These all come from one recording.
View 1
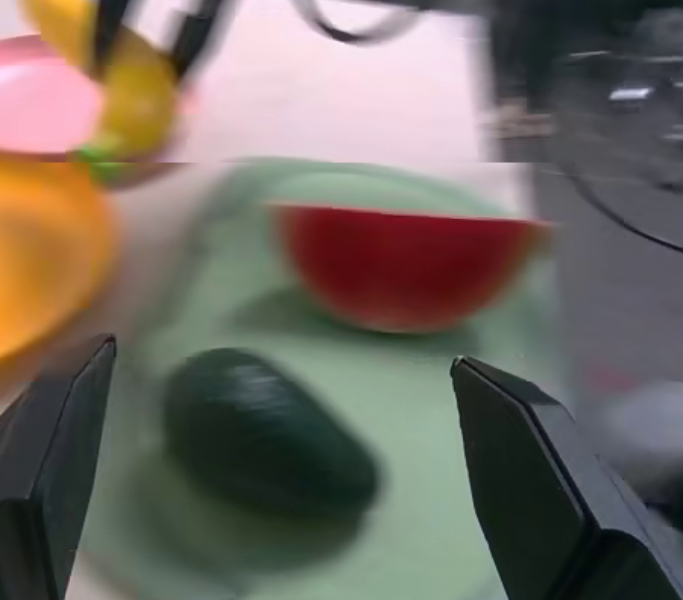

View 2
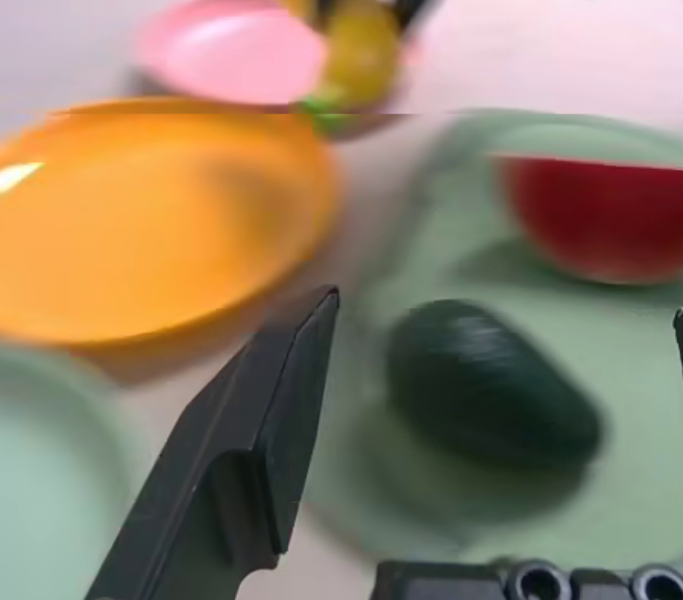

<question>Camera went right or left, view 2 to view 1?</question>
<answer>right</answer>
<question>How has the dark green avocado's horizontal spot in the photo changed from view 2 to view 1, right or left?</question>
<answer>left</answer>
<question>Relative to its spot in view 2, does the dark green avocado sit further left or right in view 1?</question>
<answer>left</answer>
